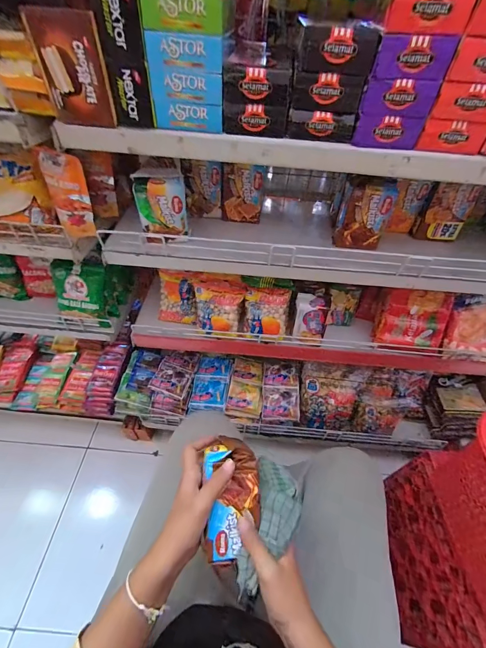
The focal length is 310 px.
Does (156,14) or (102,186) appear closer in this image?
(156,14)

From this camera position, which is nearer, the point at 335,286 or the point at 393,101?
the point at 393,101

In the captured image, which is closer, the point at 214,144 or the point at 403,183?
the point at 214,144

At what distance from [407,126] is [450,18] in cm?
9.5

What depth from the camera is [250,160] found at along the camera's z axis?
1.351 ft

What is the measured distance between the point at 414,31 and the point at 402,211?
0.33m

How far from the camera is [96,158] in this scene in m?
0.55

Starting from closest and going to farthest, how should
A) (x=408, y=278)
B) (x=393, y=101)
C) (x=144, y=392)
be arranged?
(x=393, y=101), (x=408, y=278), (x=144, y=392)

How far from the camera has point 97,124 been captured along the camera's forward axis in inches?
15.69

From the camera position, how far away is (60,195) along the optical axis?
0.52m

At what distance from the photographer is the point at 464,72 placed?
0.34 m

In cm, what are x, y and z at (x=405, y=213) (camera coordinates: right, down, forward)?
(32.2, -21.9, 60.6)

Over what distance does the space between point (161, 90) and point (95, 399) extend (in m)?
0.74

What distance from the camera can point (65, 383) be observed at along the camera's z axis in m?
0.89

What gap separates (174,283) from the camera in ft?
2.44

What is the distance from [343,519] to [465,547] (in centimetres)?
18.7

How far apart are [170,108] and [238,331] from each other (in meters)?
0.46

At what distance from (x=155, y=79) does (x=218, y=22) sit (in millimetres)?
93

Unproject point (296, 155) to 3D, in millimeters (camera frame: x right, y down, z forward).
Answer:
(71, -226, 412)

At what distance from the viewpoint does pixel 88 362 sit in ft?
3.04

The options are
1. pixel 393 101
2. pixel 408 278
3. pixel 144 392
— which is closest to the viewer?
pixel 393 101

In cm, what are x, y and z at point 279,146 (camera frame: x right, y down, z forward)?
(4.8, -23.4, 40.2)

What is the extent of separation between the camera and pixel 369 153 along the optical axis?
0.40 meters
